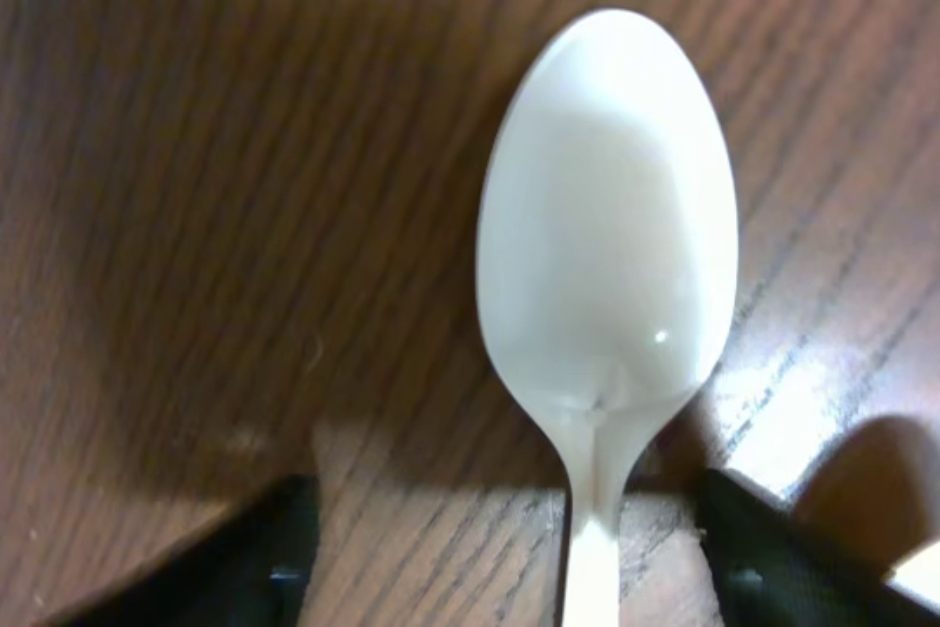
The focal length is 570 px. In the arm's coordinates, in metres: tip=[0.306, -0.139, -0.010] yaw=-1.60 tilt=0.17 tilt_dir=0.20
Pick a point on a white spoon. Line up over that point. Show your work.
White spoon: at (606, 225)
Spot straight below the gripper: (499, 502)
Gap right in the image ≈ 0.016 m
Gap up in the image ≈ 0.048 m
Image right, in the arm's axes = (cos(yaw), sin(yaw)) = (cos(-1.60), sin(-1.60)) = (-0.029, -1.000)
Image up, in the arm's axes = (-sin(yaw), cos(yaw)) = (1.000, -0.029)
Move = gap right * image right + gap up * image up = 0.016 * (-0.029, -1.000) + 0.048 * (1.000, -0.029) = (0.048, -0.017) m
Target = tip + move = (0.306, -0.139) + (0.048, -0.017) = (0.354, -0.156) m
Length of the move = sqrt(0.048^2 + (-0.017)^2) = 0.051 m
Lined up before moving (within 0.02 m)? 0.051 >= 0.02, so no
